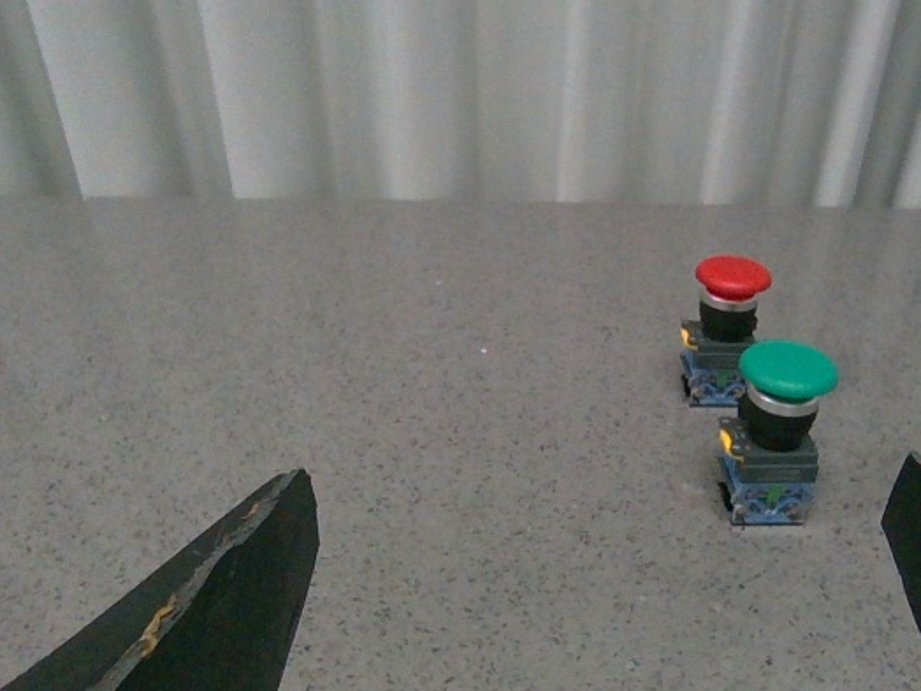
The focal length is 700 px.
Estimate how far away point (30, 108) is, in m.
0.664
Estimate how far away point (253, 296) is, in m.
0.493
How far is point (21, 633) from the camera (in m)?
0.253
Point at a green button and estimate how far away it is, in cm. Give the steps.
Pixel: (791, 371)
Opposite edges: (742, 371), (837, 371)
Apparent span = 837 - 742 = 95 px
True span: about 3.6 cm
Distance = focal length * true span / apparent span = 700 * 3.6 / 95 = 26.5 cm
